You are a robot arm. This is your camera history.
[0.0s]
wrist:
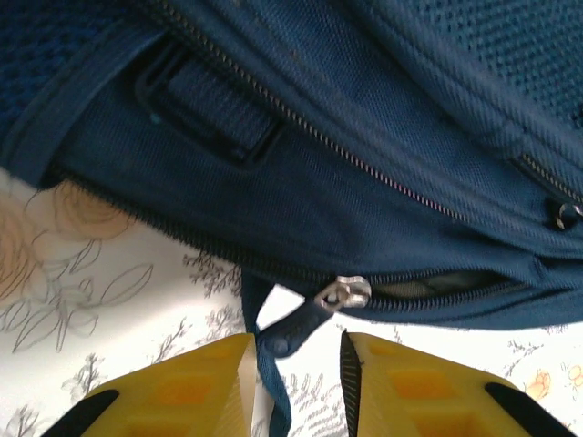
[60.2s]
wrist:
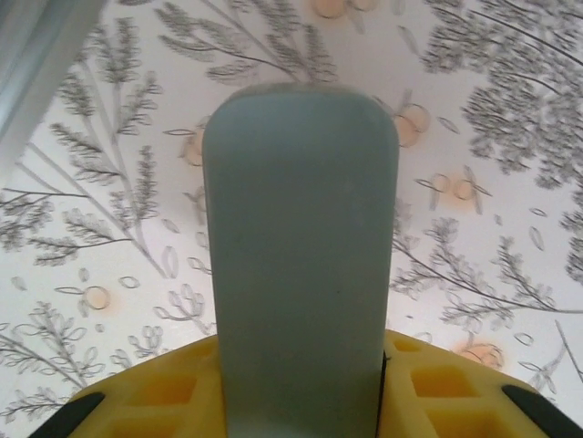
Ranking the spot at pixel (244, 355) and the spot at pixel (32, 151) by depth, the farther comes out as the spot at pixel (32, 151).
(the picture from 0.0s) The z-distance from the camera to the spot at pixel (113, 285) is 0.12 m.
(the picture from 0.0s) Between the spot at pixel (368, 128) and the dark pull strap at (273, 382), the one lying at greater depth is the dark pull strap at (273, 382).
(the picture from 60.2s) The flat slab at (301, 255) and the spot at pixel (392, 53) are 0.09 m apart.
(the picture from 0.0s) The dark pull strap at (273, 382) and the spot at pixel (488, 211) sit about 0.10 m from each other.
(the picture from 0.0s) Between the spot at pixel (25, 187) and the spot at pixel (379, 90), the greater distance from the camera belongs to the spot at pixel (25, 187).
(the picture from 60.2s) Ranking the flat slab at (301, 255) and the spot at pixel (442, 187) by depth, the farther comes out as the spot at pixel (442, 187).
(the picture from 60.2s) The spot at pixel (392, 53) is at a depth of 0.12 m.
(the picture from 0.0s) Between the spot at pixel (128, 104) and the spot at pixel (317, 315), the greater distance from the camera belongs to the spot at pixel (317, 315).
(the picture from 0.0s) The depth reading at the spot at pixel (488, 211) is 0.09 m.
